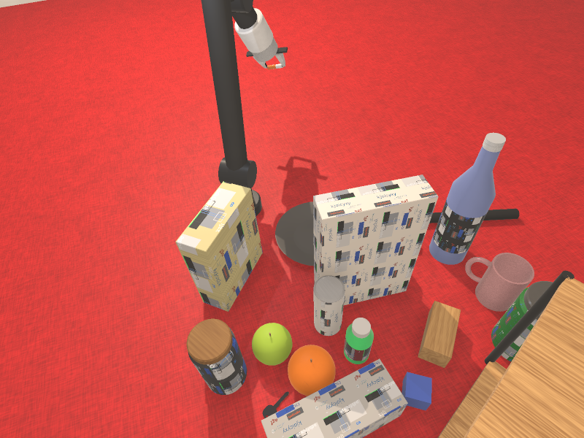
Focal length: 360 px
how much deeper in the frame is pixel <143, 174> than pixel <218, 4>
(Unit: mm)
444 millimeters.
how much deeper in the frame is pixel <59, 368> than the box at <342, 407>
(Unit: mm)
136 millimeters.
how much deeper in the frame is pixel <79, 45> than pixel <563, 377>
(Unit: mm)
1354 millimeters.
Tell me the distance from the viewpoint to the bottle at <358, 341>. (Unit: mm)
Around 595 millimeters.
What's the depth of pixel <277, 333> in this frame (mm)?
I'd say 631 millimeters.
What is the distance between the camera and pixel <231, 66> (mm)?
670 millimeters or so.
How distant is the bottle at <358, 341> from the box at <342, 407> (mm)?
Estimated: 104 millimeters.
